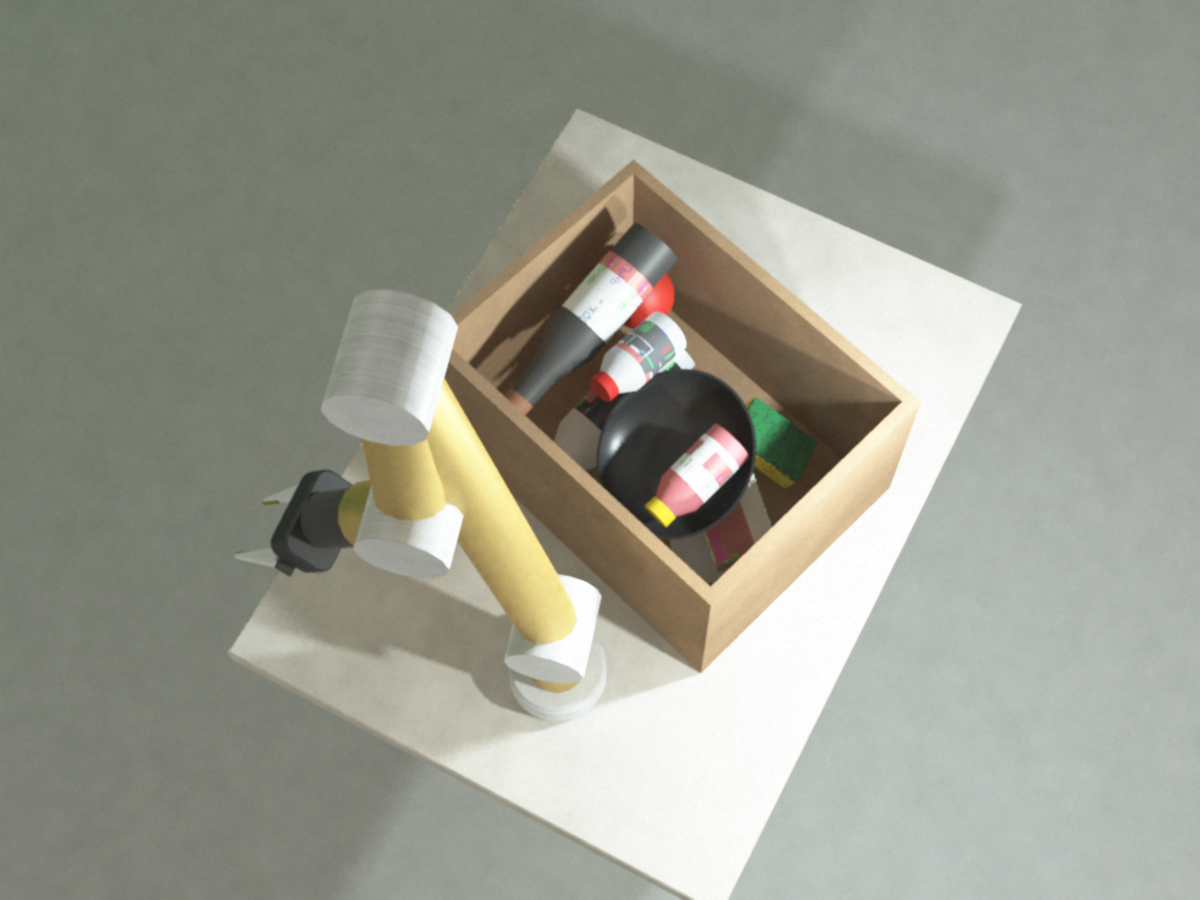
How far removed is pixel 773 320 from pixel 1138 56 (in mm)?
1682

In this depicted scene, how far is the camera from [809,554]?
187.4 centimetres

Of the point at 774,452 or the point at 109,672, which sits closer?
the point at 774,452

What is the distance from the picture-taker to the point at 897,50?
3.237 m

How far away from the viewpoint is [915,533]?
9.368 ft

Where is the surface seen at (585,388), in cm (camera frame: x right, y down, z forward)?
(-1.6, -6.9, 201.2)

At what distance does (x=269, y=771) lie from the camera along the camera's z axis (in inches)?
106.60

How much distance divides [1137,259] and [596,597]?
5.507 feet

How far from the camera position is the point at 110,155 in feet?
10.370

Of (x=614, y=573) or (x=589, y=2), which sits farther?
(x=589, y=2)

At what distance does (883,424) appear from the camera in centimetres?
175.2

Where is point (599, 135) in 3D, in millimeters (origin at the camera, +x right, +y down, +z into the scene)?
(-1, -379, 2153)

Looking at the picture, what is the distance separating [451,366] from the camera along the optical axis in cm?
178.8

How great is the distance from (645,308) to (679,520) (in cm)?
23.1

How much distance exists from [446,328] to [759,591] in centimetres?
65.1

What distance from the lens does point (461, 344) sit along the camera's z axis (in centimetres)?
184.2

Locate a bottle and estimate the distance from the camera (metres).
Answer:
[594,312], 1.825 metres

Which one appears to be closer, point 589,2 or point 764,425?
point 764,425
